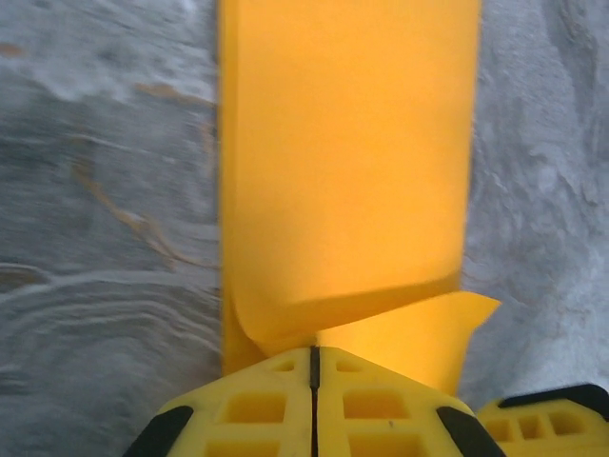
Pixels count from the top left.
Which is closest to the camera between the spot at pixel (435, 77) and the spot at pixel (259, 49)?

The spot at pixel (259, 49)

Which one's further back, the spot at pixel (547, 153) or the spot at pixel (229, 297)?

The spot at pixel (547, 153)

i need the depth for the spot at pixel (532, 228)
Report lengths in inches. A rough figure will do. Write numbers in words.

Seven inches

